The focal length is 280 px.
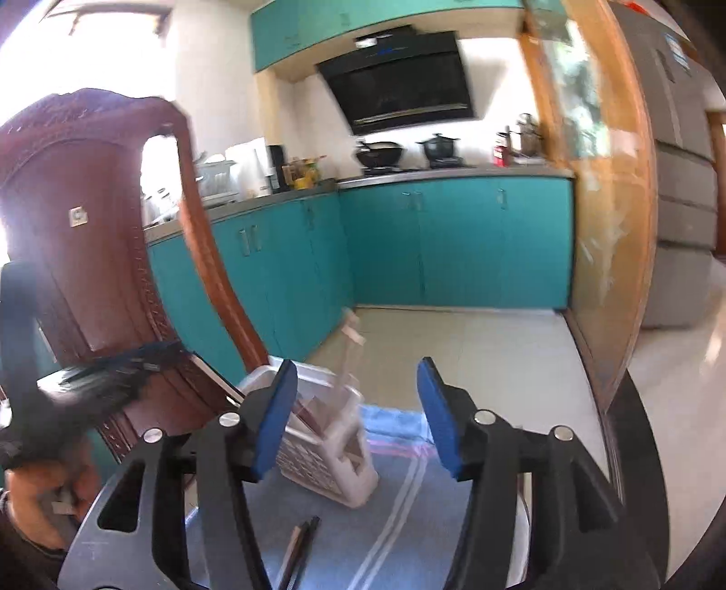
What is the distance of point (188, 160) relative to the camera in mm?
323

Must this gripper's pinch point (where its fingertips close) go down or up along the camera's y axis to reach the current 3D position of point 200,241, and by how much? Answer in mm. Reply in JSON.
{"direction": "up", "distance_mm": 109}

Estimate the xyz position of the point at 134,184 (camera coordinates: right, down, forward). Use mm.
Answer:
(-289, -139, 251)

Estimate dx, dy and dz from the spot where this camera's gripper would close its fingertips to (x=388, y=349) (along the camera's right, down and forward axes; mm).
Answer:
(139, 233, 1189)

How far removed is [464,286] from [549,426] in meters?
0.888

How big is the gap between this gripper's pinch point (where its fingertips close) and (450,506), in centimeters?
24.7

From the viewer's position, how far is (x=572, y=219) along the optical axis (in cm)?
104.7

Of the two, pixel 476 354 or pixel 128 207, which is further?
pixel 476 354

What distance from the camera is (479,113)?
139.4 centimetres

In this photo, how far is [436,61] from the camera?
1.130 m

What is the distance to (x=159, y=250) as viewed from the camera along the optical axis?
2.010ft

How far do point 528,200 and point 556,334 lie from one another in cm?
66.9

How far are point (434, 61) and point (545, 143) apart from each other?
82.7 centimetres

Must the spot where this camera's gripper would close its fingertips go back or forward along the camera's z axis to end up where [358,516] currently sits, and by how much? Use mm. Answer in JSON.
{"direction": "forward", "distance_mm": 122}

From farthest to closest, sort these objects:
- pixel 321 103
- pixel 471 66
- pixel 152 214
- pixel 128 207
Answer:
pixel 321 103, pixel 471 66, pixel 152 214, pixel 128 207

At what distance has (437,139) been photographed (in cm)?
136.1

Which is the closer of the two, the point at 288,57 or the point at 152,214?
the point at 152,214

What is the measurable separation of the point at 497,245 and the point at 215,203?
4.196 feet

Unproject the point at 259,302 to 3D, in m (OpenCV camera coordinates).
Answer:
(-0.376, 0.034, 1.005)

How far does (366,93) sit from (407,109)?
27.8cm

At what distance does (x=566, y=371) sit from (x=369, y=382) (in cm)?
84.8

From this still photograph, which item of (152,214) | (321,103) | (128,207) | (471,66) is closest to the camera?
(128,207)

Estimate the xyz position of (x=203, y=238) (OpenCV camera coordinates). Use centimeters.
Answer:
(-22.1, -7.7, 34.9)

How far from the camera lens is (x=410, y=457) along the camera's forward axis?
317 mm

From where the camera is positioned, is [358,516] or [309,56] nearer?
[358,516]

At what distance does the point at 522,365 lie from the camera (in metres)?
1.007

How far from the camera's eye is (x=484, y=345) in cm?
118.6
